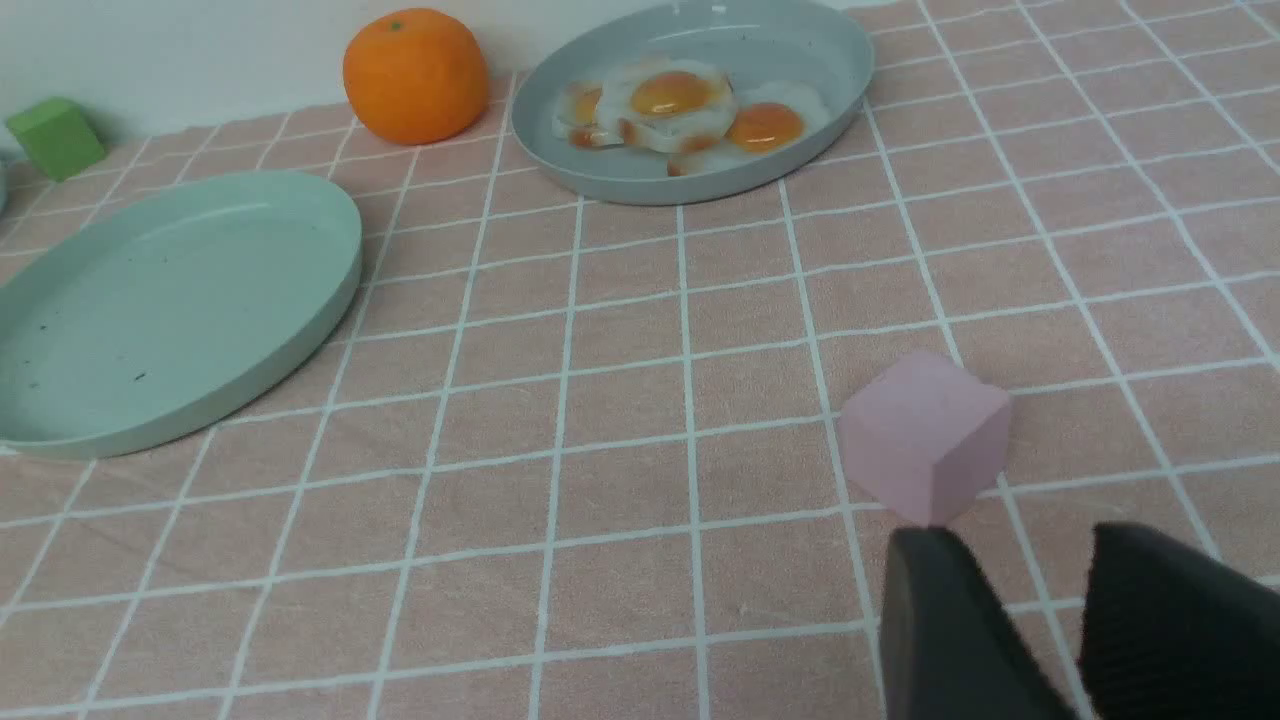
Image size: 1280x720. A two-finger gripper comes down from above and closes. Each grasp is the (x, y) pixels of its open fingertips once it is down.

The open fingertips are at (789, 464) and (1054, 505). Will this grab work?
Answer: Yes

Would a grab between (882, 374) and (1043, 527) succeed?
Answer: Yes

